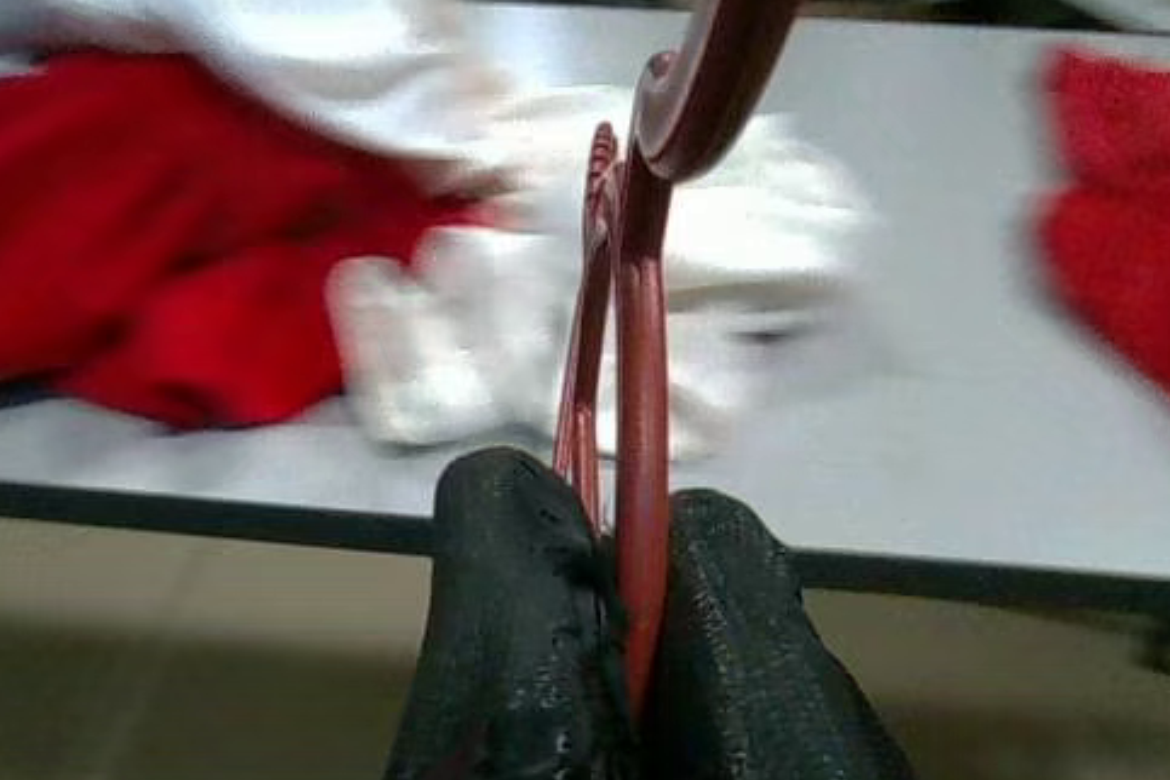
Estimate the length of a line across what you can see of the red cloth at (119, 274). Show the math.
Actual size: about 11.9 cm
Endpoints: (98, 400), (156, 56)
Apparent size = sqrt((156 - 98)^2 + (400 - 56)^2) = 349 px
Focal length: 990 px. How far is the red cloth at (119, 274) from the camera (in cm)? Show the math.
Depth = focal length * actual size / apparent size = 990 * 11.9 / 349 = 33.8 cm
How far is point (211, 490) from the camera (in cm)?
30.1
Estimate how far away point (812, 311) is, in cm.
38.4
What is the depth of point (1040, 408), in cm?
36.0
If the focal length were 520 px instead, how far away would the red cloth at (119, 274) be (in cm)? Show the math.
Depth = focal length * actual size / apparent size = 520 * 11.9 / 349 = 17.7 cm
